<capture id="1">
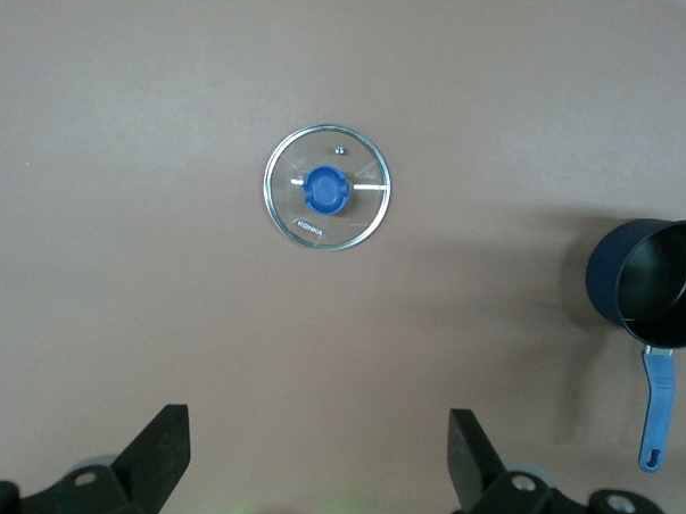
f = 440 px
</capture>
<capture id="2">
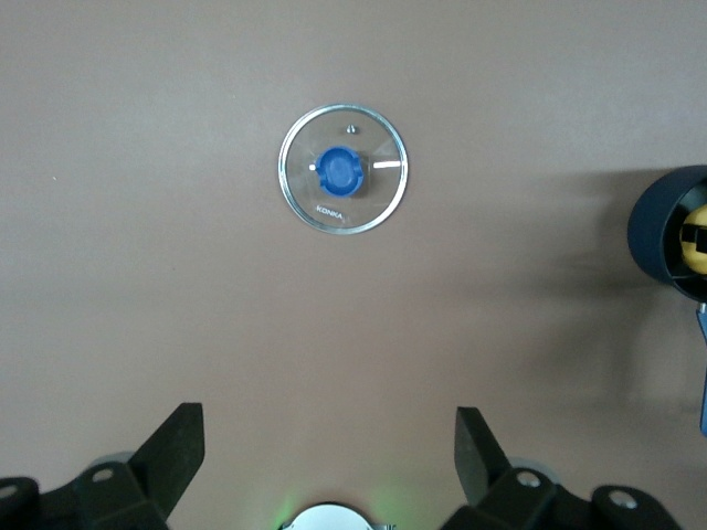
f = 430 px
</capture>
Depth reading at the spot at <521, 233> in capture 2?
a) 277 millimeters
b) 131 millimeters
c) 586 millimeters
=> c
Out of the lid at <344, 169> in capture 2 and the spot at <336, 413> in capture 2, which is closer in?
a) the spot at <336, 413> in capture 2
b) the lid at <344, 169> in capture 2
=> b
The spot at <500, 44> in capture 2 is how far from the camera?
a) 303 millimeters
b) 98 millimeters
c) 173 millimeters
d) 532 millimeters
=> d
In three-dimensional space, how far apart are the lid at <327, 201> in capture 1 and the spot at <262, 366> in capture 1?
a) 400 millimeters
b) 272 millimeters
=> b
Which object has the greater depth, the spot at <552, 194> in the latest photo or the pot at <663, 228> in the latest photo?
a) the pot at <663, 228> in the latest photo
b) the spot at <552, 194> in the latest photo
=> b
